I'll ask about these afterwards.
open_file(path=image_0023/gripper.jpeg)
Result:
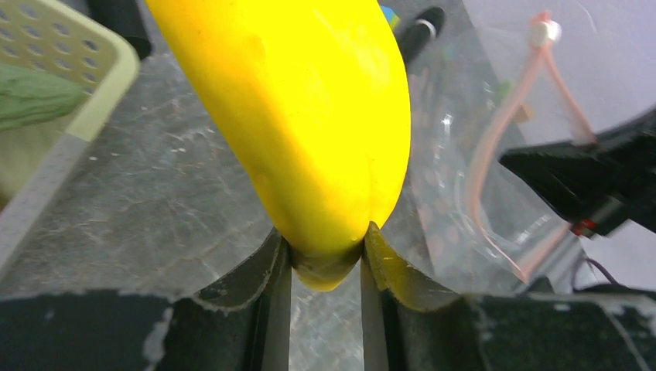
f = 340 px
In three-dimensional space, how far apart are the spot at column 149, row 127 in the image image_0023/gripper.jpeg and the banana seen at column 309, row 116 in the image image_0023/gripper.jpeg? 23 centimeters
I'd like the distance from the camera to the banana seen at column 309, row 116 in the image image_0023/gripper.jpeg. 9 centimeters
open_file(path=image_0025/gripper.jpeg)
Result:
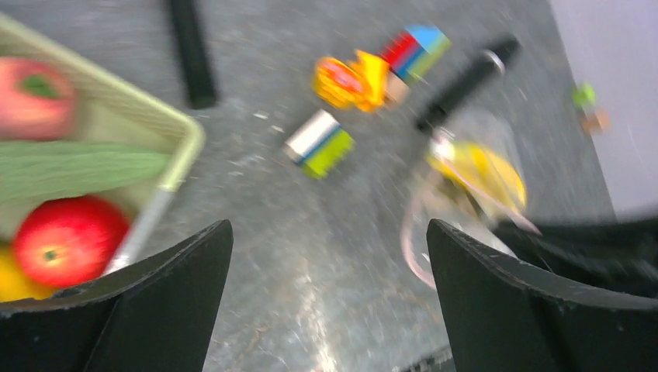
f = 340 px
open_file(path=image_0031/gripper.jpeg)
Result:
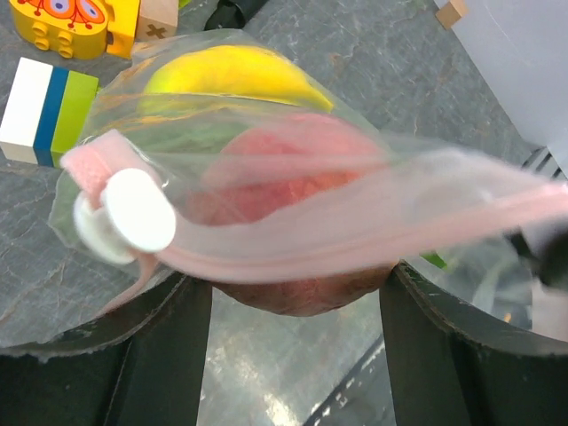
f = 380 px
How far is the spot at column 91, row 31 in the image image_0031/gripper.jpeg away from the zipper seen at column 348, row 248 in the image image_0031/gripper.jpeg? 30 centimeters
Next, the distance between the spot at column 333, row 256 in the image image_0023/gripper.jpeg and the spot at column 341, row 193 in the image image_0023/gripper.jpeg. 3 centimeters
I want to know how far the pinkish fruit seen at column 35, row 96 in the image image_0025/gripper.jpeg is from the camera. 27 centimeters
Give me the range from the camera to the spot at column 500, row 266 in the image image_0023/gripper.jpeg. 48 centimeters
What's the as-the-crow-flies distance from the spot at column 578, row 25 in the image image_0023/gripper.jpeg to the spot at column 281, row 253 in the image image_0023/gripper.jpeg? 74 centimeters
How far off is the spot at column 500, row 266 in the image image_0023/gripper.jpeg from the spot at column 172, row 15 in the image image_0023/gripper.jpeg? 52 centimeters
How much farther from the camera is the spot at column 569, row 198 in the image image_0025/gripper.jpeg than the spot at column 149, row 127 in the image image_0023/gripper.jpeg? 31 centimeters
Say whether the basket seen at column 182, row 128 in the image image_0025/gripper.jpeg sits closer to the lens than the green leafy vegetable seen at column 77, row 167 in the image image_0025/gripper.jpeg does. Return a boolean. false
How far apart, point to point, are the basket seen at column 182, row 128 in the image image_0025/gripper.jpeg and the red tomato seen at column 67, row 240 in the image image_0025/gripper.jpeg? 12 centimeters
